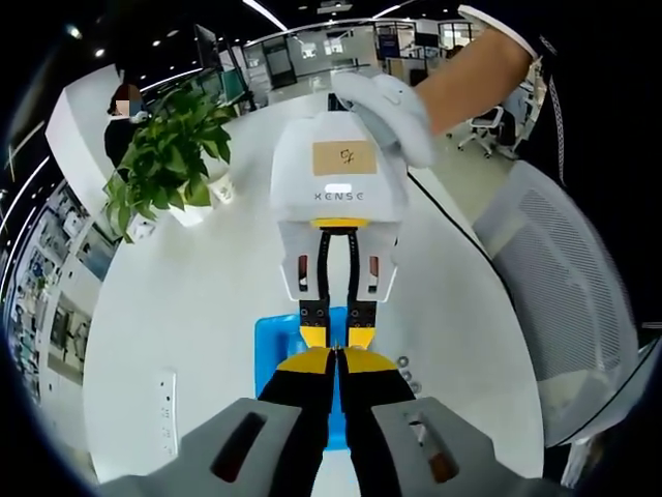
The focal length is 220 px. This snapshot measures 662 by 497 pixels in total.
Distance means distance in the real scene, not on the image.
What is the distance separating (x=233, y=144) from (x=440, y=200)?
912 mm

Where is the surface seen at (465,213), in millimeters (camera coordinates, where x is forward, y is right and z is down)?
(1315, 920, -246)

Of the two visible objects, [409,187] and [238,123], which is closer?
[409,187]

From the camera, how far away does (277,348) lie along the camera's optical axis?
275 millimetres

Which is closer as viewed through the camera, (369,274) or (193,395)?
(369,274)

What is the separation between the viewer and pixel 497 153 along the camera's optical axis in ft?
5.624

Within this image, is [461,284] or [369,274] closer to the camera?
[369,274]

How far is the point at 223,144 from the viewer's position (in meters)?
0.453

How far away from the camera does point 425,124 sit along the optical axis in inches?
3.09

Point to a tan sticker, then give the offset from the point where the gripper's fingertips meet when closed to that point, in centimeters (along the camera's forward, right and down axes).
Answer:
(342, 157), offset (-3.3, 0.0, -9.5)

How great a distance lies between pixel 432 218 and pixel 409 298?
0.557ft

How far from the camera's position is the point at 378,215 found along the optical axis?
8.9 cm

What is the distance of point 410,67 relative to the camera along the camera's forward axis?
3.322 metres

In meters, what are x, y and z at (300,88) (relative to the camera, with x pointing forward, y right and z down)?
(3.754, -0.735, -3.471)

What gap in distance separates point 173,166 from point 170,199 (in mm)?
95

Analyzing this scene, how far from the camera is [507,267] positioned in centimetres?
30.5

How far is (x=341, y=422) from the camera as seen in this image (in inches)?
8.01

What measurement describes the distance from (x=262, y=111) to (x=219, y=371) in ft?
4.895
